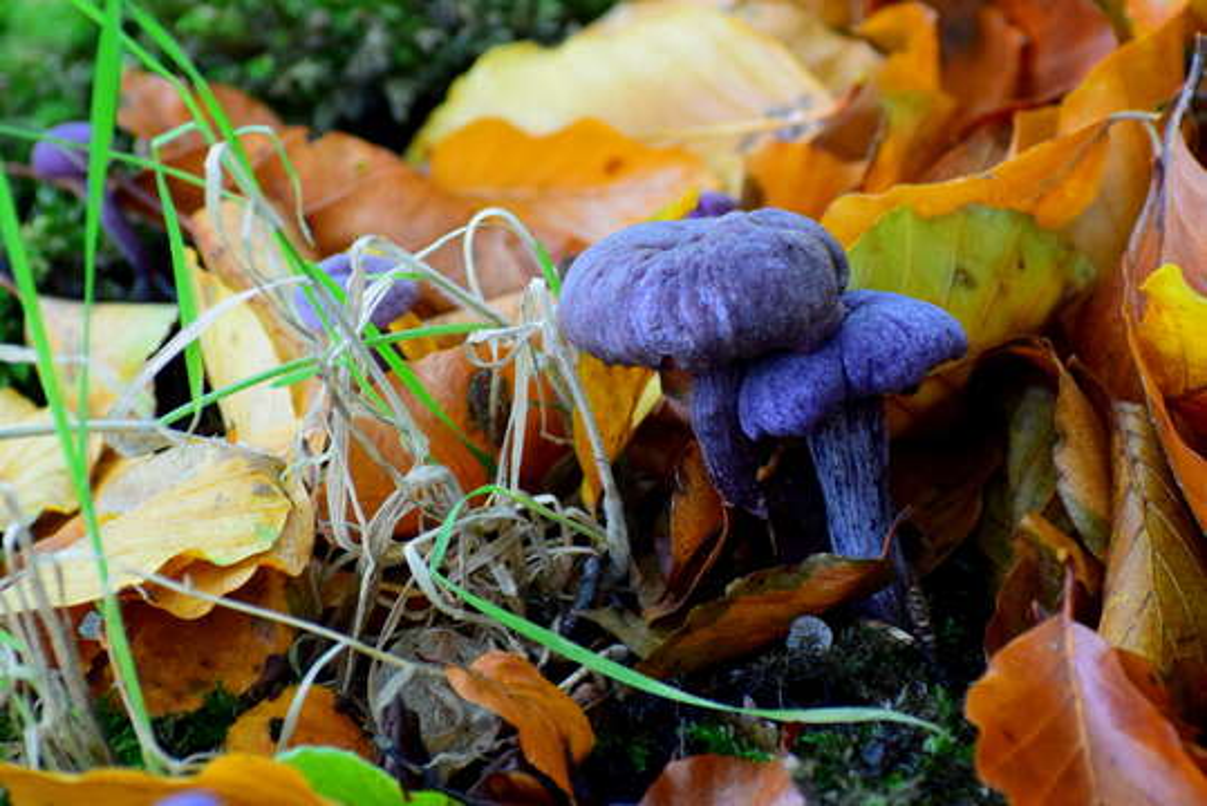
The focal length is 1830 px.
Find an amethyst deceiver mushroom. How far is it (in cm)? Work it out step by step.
Position in the image: (852, 413)
Opposite edges: (865, 292), (872, 610)
Apparent size = sqrt((872 - 865)^2 + (610 - 292)^2) = 318 px
Actual size ≈ 3.4 cm
Distance = focal length * actual size / apparent size = 1830 * 3.4 / 318 = 19.6 cm
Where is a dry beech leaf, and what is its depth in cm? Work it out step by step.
Position in the image: (565, 177)
Opposite edges: (431, 164), (710, 184)
Apparent size = sqrt((710 - 431)^2 + (184 - 164)^2) = 280 px
Actual size ≈ 4.7 cm
Distance = focal length * actual size / apparent size = 1830 * 4.7 / 280 = 30.7 cm
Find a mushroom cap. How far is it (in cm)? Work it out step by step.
Position in the image: (704, 289)
Opposite edges: (558, 312), (847, 272)
Apparent size = sqrt((847 - 558)^2 + (312 - 272)^2) = 292 px
Actual size ≈ 3.1 cm
Distance = focal length * actual size / apparent size = 1830 * 3.1 / 292 = 19.4 cm
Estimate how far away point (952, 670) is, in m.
0.208
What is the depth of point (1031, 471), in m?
0.223
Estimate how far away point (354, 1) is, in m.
0.351
